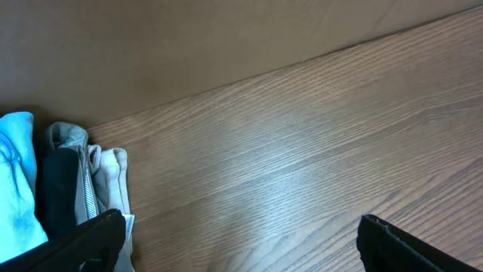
How much do the fingers need to go left or right to get in line with the black garment at 56,184 (mm)? Positive means right.
-197
gripper pushed 83 millimeters where it points... still short of the black garment at 56,184? True or false?
True.
